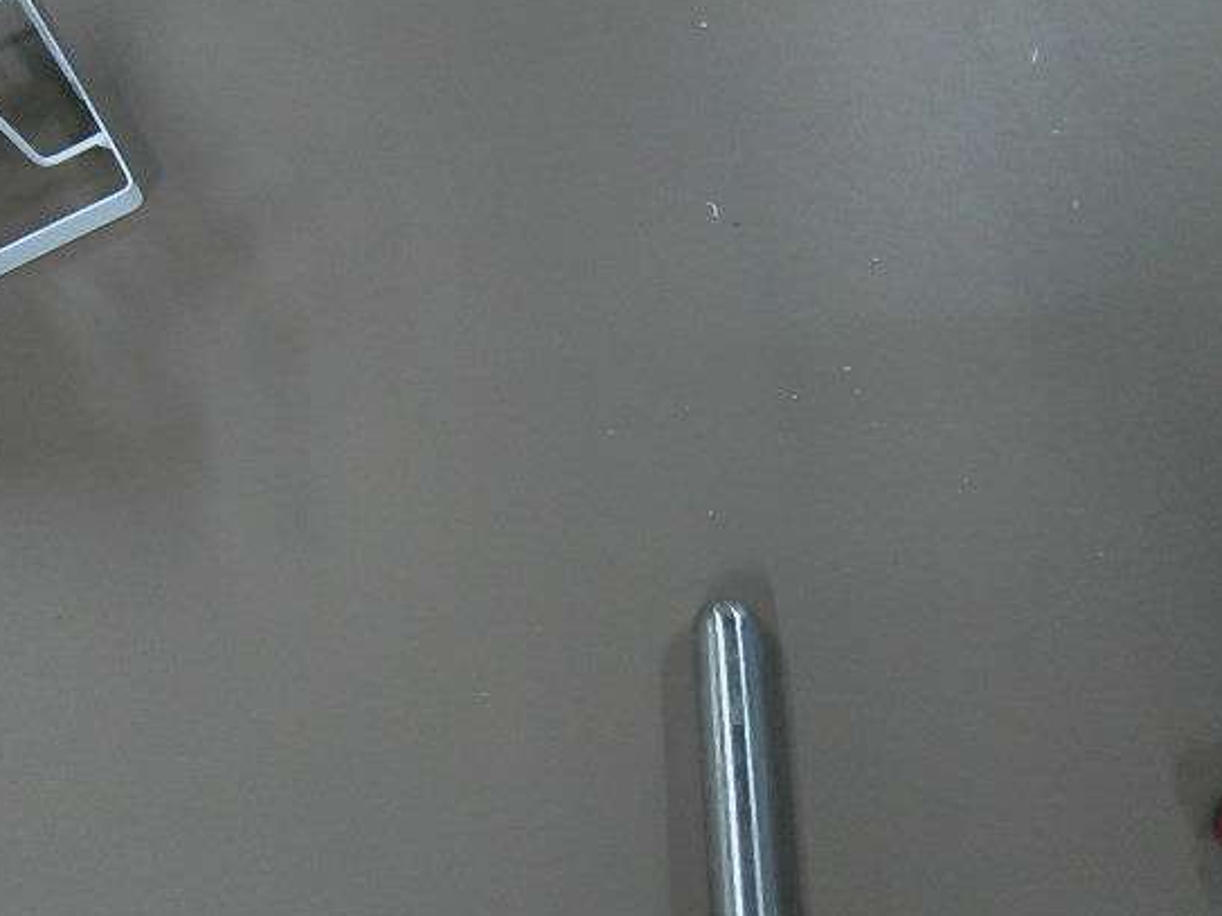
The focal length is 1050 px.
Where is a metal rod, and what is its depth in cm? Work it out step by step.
Position in the image: (730, 638)
Edge pixels: (708, 802), (773, 798)
Apparent size = sqrt((773 - 708)^2 + (802 - 798)^2) = 65 px
True size: about 2.2 cm
Distance = focal length * true size / apparent size = 1050 * 2.2 / 65 = 35.5 cm
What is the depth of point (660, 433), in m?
0.402
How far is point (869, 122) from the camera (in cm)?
43.9
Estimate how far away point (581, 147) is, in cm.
42.8
